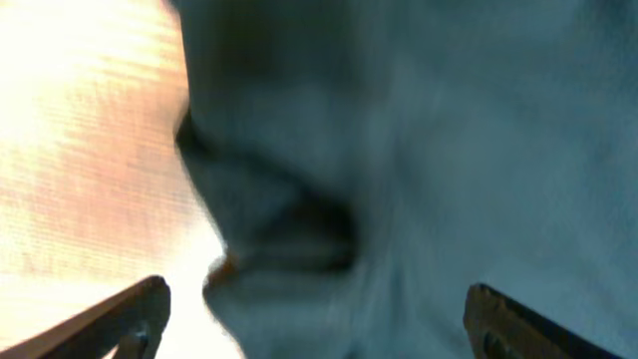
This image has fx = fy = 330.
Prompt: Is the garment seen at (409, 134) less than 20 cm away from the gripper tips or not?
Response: yes

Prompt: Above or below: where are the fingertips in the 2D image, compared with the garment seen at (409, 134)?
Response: below

